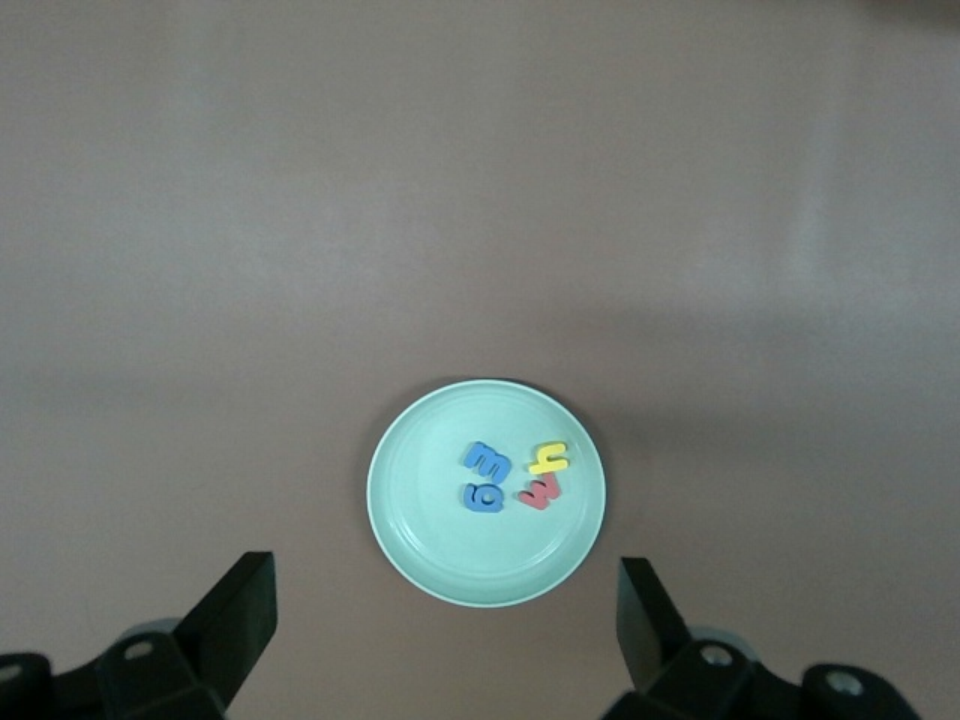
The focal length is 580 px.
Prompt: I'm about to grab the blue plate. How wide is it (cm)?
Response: Approx. 19.9 centimeters

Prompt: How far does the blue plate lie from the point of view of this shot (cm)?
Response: Approx. 51.7 centimeters

